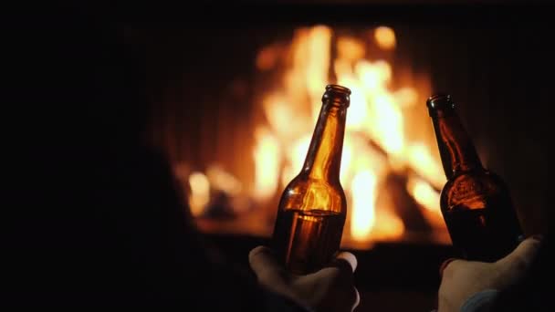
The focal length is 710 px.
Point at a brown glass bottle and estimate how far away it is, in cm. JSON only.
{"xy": [315, 194], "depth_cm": 67.6}
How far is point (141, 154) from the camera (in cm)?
41.1
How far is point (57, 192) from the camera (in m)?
0.40
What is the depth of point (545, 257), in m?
0.46
